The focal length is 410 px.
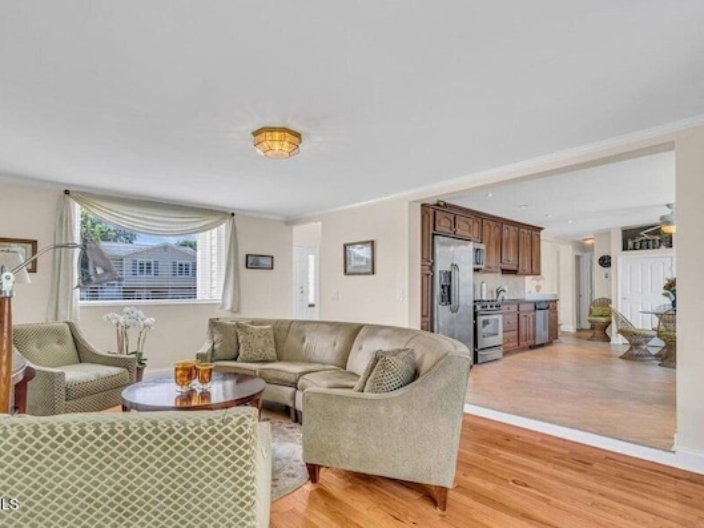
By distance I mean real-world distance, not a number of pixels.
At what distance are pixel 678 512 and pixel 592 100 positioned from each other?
7.42 ft

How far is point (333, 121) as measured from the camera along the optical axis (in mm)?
2672

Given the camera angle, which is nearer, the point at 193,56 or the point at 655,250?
the point at 193,56

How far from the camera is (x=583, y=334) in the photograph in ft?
31.7

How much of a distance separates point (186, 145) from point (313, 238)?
511 cm

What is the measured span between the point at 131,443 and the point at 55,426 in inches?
7.1

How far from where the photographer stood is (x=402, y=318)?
186 inches

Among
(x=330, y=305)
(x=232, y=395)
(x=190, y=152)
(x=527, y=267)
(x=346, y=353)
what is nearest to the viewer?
(x=232, y=395)

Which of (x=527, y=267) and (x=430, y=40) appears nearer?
(x=430, y=40)

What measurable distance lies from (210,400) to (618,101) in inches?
118

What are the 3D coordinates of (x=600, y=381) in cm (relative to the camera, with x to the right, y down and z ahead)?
(292, 138, 505)

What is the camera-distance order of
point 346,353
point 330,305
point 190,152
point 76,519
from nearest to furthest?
point 76,519 < point 190,152 < point 346,353 < point 330,305

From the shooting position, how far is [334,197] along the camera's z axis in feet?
16.3

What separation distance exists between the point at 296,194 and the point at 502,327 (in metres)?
3.96

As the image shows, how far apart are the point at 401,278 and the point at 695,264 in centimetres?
257

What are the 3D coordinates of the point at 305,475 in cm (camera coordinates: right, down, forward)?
(-29, 130, 249)

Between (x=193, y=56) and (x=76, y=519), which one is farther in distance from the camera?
(x=193, y=56)

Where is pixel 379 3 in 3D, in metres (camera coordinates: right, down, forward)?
(0.10, -0.99, 1.56)

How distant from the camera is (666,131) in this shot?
2.88 m

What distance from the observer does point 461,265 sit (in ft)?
18.9

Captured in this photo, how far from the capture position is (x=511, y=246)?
728 centimetres

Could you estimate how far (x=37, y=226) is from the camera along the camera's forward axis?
4066 millimetres

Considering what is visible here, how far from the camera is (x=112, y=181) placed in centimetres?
407
